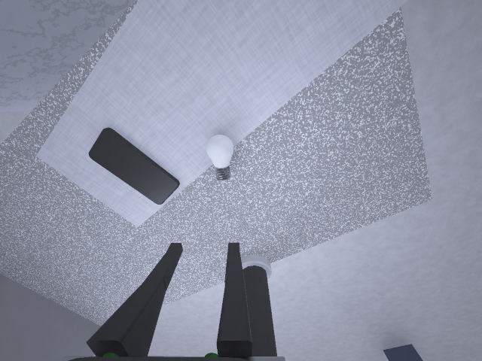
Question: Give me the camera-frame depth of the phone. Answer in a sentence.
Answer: The image puts the phone at a depth of 30.7 centimetres.

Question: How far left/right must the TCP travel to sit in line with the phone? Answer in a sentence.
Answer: The left-right offset of the phone with respect to the end effector is 17.2 centimetres to the left.

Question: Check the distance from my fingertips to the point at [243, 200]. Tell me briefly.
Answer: The point at [243, 200] sits 22.6 centimetres from the gripper's fingertips.

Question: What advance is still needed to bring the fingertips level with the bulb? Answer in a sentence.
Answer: Counting only the direction the gripper points, the bulb is ahead of the jaw tips by 15.9 centimetres.

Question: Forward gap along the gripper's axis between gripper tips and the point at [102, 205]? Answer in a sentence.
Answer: The axial distance from the jaws to the point at [102, 205] is 21.0 centimetres.

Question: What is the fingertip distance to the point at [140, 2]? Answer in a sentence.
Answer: Distance from the claw tips to the point at [140, 2] is estimated at 30.7 centimetres.

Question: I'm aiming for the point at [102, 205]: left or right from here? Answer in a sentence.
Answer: With respect to the fingers, the point at [102, 205] is located on the left.

